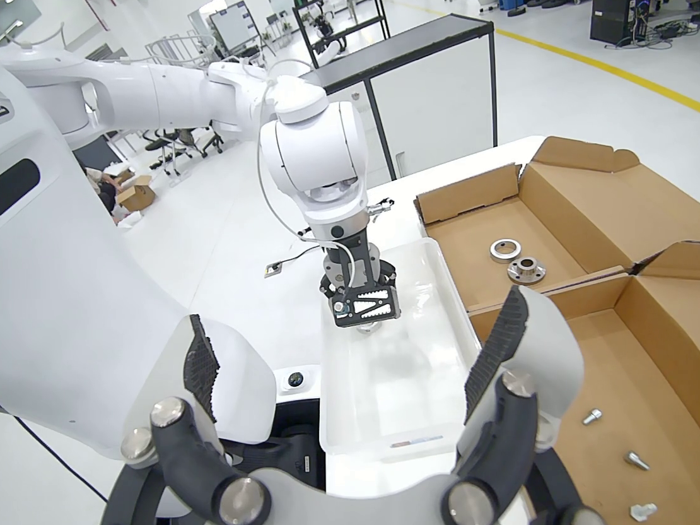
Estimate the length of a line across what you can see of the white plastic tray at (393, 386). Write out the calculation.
True span ~ 31.5 cm
Edge pixels: (398, 460), (402, 245)
Apparent span = sqrt((402 - 398)**2 + (460 - 245)**2) = 215 px
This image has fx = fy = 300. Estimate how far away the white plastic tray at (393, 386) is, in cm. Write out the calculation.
Depth = focal length * true span / apparent span = 300 * 31.5 / 215 = 44.0 cm
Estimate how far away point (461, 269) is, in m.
0.543
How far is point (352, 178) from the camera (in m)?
0.324
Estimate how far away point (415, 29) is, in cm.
97.8
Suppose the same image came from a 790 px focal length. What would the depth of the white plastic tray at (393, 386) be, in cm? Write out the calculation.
Depth = focal length * true span / apparent span = 790 * 31.5 / 215 = 115.7 cm
